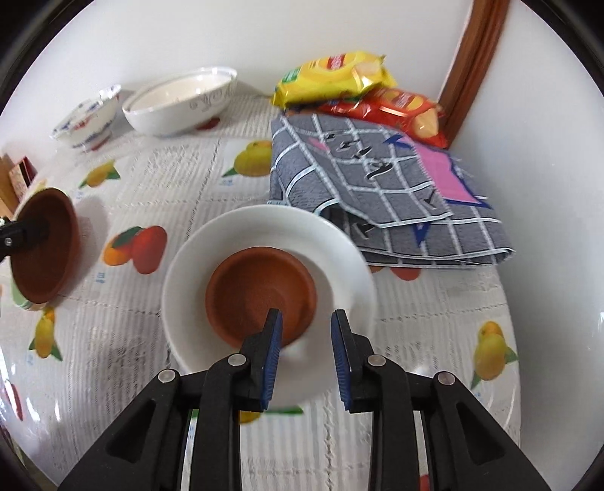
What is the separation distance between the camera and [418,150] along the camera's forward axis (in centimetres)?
24.2

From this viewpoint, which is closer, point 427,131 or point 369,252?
point 369,252

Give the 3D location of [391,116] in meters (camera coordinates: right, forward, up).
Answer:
(0.123, 0.277, 0.206)

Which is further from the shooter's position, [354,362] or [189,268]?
[189,268]

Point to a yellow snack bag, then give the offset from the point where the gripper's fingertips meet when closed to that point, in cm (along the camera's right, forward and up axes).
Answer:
(332,76), offset (3.6, 13.0, 29.8)

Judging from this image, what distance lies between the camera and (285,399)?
10.0 centimetres

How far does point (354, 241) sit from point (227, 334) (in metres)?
0.12

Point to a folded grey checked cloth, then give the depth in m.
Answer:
(385, 196), 0.214 m

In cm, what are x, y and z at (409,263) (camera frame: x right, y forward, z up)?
(9.6, 20.4, -0.6)

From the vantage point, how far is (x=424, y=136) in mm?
265

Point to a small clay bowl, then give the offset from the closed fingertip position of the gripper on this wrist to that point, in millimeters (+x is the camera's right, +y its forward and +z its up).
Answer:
(261,295), offset (-32, 21, 12)

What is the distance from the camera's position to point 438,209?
0.21 metres

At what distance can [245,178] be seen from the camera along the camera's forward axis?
245 mm

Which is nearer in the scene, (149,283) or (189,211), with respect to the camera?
(149,283)

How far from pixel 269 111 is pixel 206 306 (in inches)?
13.28

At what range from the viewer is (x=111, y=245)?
183 millimetres

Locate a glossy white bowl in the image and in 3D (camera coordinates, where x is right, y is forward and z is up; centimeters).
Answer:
[340, 246], at (2.1, 14.5, 0.7)

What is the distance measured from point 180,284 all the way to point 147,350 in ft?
0.27

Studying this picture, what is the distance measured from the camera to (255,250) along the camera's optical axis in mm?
155

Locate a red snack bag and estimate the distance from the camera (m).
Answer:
(400, 110), 0.271 m

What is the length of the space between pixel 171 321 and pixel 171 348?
1.5cm

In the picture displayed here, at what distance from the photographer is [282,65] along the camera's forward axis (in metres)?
0.34
